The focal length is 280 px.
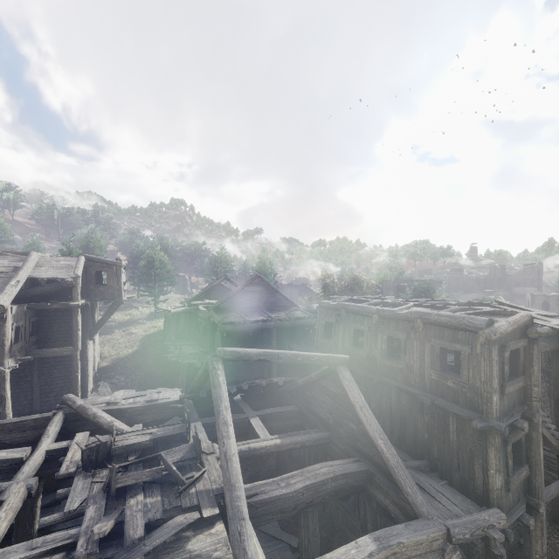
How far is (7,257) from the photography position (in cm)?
1700

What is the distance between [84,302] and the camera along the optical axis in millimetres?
17953

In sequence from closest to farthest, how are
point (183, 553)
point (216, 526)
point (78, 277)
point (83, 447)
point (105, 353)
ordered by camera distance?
point (183, 553)
point (216, 526)
point (83, 447)
point (78, 277)
point (105, 353)

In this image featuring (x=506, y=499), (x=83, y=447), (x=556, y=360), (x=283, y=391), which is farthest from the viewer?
(x=283, y=391)

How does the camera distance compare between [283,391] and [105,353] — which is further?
[105,353]

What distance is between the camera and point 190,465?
7.97m

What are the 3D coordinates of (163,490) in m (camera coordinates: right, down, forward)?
(-2.91, 5.31, 7.04)

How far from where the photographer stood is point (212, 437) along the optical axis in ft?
35.2

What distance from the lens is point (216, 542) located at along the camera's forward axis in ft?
19.5

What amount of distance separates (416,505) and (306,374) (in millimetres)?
18347

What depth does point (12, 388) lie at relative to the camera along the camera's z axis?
56.6 feet

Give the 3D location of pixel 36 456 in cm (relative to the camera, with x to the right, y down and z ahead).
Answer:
(-718, 522, 825)

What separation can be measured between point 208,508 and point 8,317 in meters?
14.2

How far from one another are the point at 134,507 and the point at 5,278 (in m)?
15.5

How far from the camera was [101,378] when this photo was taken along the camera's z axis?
21.1 m

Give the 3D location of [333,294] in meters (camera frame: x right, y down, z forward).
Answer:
(5.96, 1.70, 31.03)

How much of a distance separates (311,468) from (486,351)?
20.7 feet

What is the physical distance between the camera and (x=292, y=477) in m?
7.90

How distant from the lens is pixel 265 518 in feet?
23.9

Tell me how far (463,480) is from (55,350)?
2058cm

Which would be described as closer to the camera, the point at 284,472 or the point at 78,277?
the point at 284,472

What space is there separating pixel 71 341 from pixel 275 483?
17.6 meters

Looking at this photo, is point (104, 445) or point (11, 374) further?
point (11, 374)
